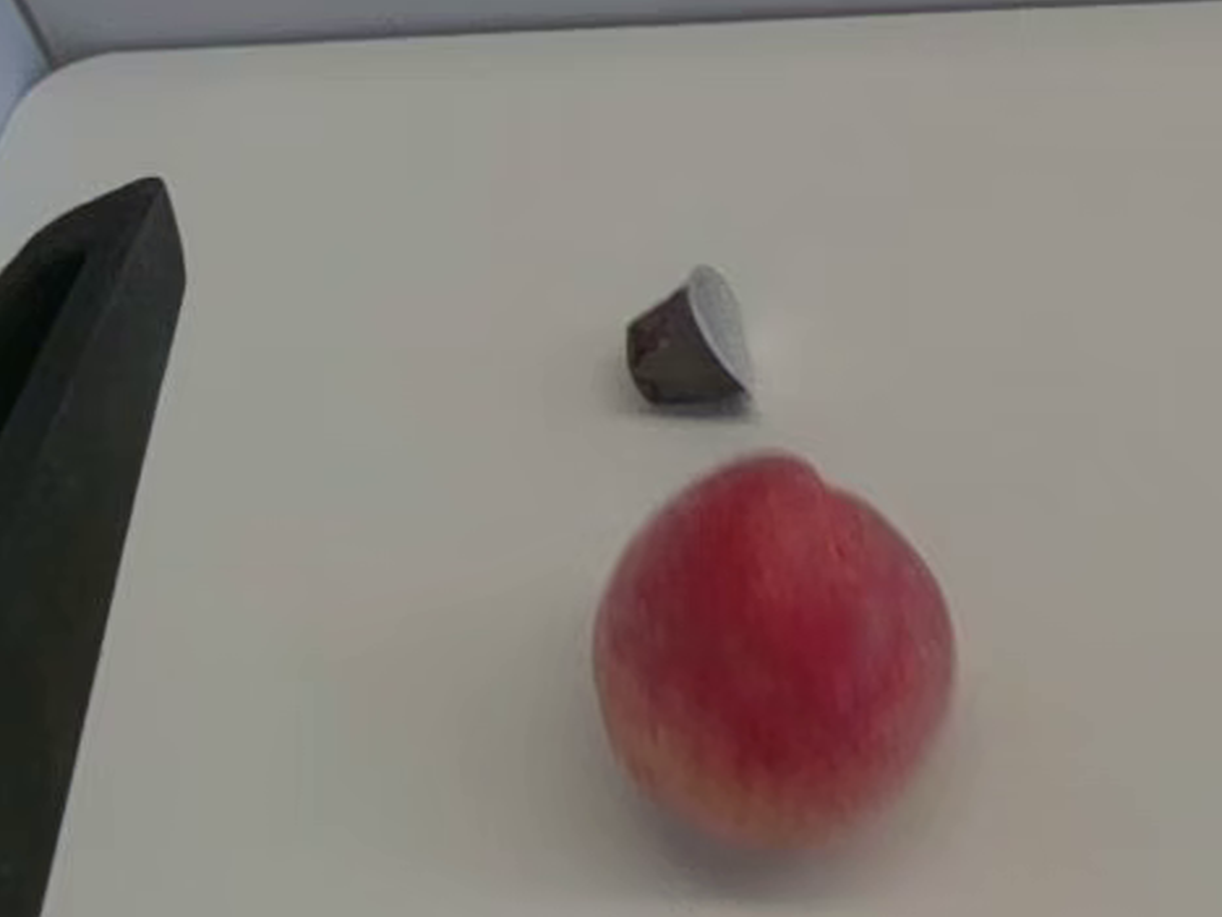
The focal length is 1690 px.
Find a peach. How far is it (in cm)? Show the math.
Location: (768, 641)
Edge pixels: (669, 811), (871, 507)
Apparent size = √((871 − 669)² + (811 − 507)²) = 365 px
Real size ≈ 7.4 cm
Distance from the camera = focal length × real size ÷ apparent size = 1690 × 7.4 ÷ 365 = 34.3 cm
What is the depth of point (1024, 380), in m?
0.435
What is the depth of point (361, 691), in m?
0.399
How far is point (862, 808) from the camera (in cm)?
33.3
